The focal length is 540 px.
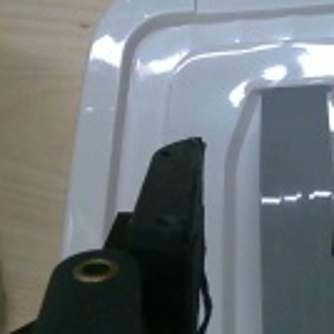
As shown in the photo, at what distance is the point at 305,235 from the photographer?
0.17 m

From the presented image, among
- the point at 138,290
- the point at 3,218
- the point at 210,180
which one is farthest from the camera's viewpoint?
the point at 3,218

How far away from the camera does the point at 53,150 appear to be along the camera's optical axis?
228 millimetres

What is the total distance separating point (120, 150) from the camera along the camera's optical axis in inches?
8.47

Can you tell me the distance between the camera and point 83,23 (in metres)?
0.24

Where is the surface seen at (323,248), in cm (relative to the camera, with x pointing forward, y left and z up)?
(16.7, -4.9, -2.5)

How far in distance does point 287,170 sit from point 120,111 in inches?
2.94

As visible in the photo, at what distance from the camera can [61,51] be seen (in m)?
0.24

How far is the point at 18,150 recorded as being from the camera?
23.2cm

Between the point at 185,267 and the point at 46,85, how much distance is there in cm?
17.8

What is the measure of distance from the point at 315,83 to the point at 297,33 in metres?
0.02

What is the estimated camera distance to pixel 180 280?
7.6 centimetres

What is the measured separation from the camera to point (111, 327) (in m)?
0.06

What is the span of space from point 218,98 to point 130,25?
1.94 inches

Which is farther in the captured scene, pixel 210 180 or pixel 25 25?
pixel 25 25

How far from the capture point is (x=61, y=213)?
0.716 ft

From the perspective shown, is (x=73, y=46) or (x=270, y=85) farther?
(x=73, y=46)

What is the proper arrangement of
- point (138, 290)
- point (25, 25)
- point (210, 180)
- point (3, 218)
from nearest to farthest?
point (138, 290) < point (210, 180) < point (3, 218) < point (25, 25)

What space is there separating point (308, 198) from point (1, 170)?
128 mm

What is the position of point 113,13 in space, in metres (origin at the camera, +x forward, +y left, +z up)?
(0.230, 0.022, 0.065)

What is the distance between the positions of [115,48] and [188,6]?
0.03 meters

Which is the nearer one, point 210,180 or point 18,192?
point 210,180

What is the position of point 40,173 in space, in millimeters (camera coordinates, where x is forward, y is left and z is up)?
(226, 50, -2)
